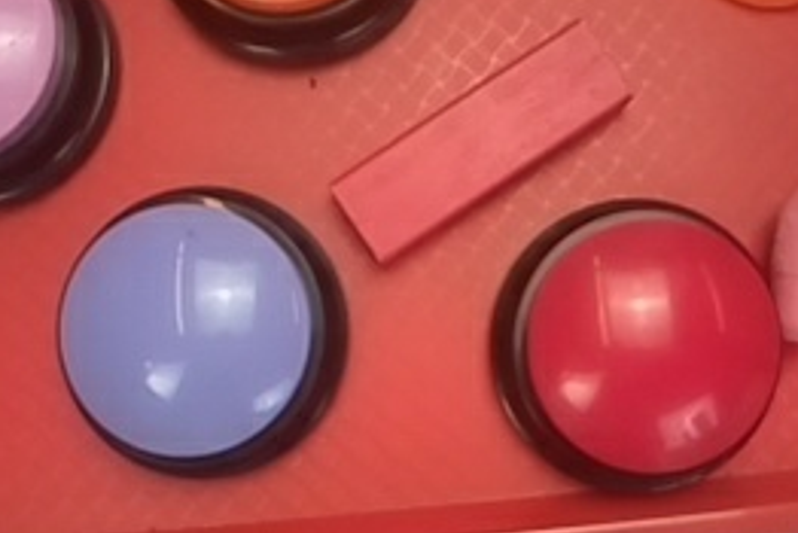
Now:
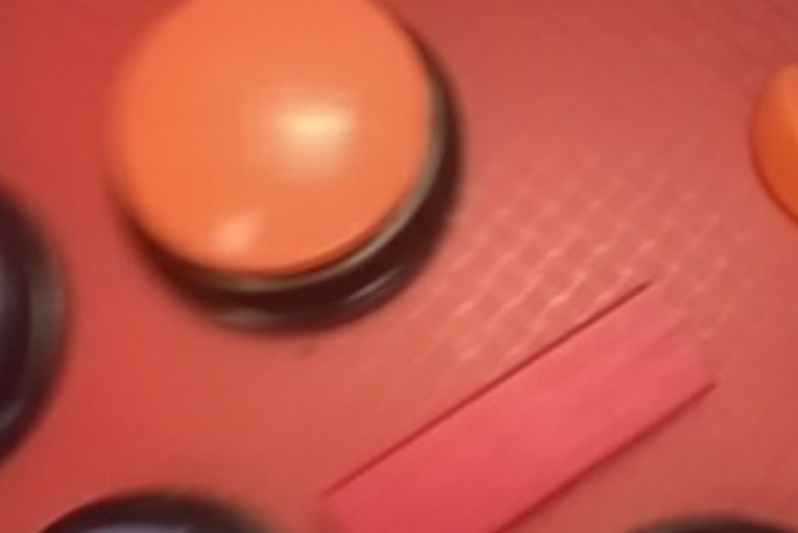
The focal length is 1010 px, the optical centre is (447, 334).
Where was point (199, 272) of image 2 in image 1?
[226, 14]
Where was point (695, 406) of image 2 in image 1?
[616, 124]
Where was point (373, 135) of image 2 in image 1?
out of view
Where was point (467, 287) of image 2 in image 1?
[436, 33]
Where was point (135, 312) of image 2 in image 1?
[171, 56]
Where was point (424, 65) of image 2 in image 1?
out of view
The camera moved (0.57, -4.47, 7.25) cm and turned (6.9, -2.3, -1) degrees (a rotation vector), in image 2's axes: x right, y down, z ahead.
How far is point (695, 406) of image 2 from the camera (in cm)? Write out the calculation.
Match in image 1: (616, 124)
Lens distortion: small
Without the rotation = (616, 124) rotated by (-6.9, 2.3, 1) degrees = (657, 251)
Parallax in y = 251 - 406 = -155 px
Pixels from centre = 251 - 334 = -83 px
Depth = (focal length * move down - pixels from centre * move ahead) / parallax = (1010 * (-4.47) - (-83) * 7.25) / (-155) = (-4514.7 - (-601.75)) / (-155) = -3912.95 / (-155) = 25.2 cm
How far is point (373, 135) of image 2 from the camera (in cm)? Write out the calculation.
Match in image 1: out of view, so can't triangulate
Estimated depth ~ 22.5 cm
